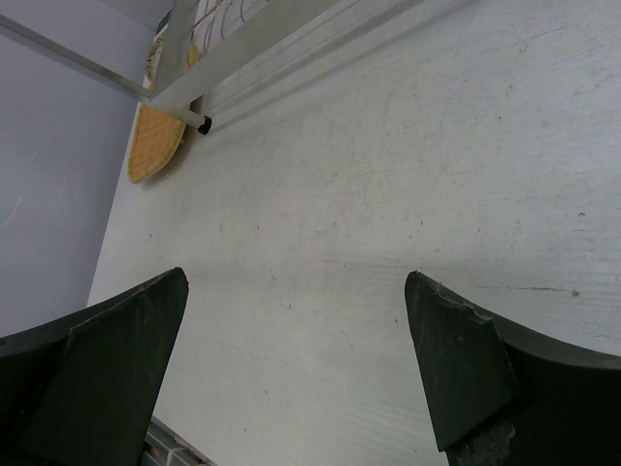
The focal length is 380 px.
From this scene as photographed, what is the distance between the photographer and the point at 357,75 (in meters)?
0.296

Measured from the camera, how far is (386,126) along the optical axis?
26.1 cm

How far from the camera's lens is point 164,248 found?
0.495 metres

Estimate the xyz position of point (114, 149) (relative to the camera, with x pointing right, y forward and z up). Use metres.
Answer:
(-0.412, 0.794, 0.189)

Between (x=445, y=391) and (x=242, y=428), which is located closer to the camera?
(x=445, y=391)

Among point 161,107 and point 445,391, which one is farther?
point 161,107

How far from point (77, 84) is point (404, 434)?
85.9 centimetres

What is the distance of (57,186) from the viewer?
0.717m

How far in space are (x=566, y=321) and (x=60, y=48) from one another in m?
0.473

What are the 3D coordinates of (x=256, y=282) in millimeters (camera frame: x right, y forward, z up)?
(-47, 328, -38)

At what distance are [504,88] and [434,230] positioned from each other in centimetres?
8.5

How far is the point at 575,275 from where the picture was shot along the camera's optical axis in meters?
0.161

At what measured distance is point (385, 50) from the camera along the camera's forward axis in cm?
27.9

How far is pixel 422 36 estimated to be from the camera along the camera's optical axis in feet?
0.840

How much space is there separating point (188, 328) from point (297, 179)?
0.200 m

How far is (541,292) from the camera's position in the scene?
0.169 metres

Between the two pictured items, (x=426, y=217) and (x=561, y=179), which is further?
(x=426, y=217)

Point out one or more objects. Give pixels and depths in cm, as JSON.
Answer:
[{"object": "yellow woven plate", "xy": [155, 146], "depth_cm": 59.2}]
